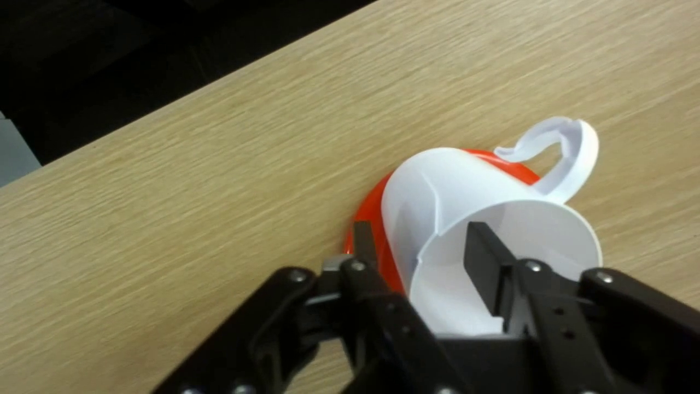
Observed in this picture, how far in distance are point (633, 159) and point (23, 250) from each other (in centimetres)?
37.7

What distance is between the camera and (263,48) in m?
0.963

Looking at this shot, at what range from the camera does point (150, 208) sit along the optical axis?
243 millimetres

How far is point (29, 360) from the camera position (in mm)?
260

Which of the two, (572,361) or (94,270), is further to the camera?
(94,270)

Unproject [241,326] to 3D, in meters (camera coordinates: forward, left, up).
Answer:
(0.097, 0.026, -0.031)

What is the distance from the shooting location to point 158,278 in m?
0.252

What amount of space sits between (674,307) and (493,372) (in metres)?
0.059

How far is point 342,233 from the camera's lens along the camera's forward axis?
25.0cm

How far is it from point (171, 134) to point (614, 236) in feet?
0.921

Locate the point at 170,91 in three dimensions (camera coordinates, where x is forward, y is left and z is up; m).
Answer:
(0.981, 0.440, 0.264)

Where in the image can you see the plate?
(377, 219)

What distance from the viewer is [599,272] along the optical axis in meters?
0.121

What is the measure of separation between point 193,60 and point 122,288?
84.5 centimetres

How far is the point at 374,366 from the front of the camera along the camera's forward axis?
88 mm

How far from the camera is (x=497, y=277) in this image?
0.445ft

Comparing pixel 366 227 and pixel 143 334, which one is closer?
pixel 366 227
